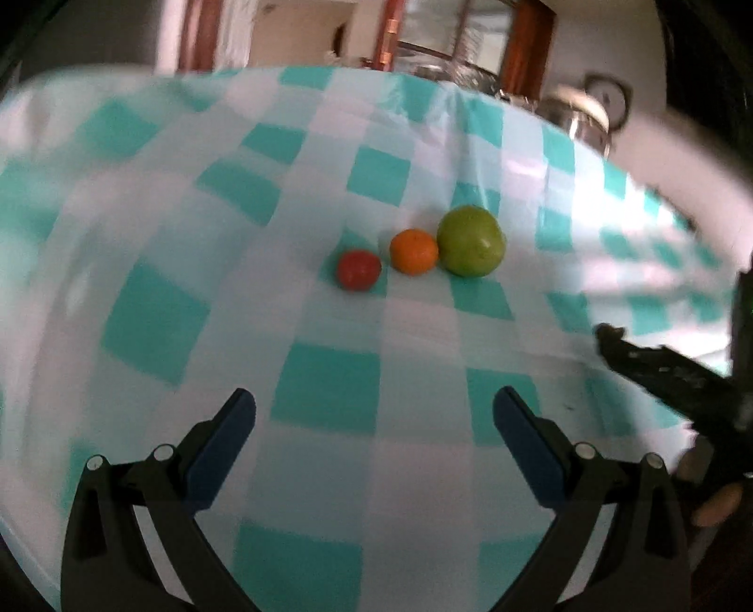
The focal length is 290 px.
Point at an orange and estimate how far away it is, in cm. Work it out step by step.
Position in the image: (414, 251)
Endpoints: (389, 252), (438, 252)
Span in pixels = 438 - 389 = 49 px
Actual span ≈ 3.9 cm
Depth = focal length · actual span / span in pixels = 290 · 3.9 / 49 = 23.1 cm
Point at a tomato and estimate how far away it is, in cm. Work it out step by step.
Position in the image: (359, 269)
Endpoints: (336, 270), (381, 270)
Span in pixels = 381 - 336 = 45 px
Actual span ≈ 3.2 cm
Depth = focal length · actual span / span in pixels = 290 · 3.2 / 45 = 20.6 cm
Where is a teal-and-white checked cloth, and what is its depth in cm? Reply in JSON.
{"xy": [176, 221], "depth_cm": 12.3}
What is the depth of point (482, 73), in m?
1.01
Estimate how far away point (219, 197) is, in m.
0.14
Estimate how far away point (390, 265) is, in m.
0.25
